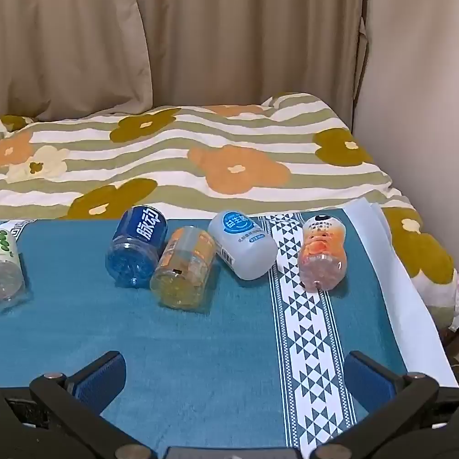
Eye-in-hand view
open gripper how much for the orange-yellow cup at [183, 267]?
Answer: ~5.9 cm.
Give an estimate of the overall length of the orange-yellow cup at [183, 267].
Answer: ~9.5 cm.
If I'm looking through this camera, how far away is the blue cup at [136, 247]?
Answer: ~37.0 cm.
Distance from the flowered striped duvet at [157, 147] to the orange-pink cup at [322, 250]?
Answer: ~76.2 cm.
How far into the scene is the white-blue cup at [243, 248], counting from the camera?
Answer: ~38.0 cm.
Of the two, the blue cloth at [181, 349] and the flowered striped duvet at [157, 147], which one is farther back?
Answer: The flowered striped duvet.
